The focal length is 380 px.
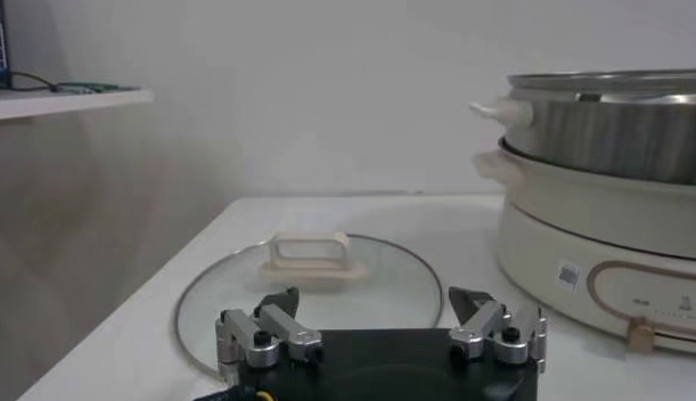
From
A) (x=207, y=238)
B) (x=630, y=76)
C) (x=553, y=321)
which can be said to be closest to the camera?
(x=630, y=76)

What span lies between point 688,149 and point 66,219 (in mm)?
1020

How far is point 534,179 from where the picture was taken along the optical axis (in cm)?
35.1

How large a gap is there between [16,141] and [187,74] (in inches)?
15.80

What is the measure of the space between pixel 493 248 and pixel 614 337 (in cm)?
18.5

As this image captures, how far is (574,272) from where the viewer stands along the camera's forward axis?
0.326 meters

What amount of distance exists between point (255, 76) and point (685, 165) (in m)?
0.624

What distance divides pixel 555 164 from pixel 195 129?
0.634 m

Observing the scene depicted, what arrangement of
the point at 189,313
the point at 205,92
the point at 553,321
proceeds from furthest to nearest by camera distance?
1. the point at 205,92
2. the point at 189,313
3. the point at 553,321

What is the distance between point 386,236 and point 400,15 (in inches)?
14.68

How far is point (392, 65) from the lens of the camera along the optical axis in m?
0.656

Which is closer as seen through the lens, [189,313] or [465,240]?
[189,313]

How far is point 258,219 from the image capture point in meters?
0.640

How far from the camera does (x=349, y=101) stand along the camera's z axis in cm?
68.4

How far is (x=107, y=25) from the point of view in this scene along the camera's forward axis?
26.85 inches

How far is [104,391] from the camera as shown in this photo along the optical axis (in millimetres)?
298

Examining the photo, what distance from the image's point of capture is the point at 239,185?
755 millimetres

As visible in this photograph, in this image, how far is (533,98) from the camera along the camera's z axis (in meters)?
0.341

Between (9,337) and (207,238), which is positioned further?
(9,337)

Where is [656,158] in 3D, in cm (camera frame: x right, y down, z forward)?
(22.2, -3.0, 26.3)

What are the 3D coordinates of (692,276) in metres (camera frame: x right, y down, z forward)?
(0.256, 0.056, 0.270)

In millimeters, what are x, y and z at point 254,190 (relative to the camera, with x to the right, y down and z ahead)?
(-187, -19, 757)

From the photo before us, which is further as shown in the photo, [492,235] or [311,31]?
[311,31]
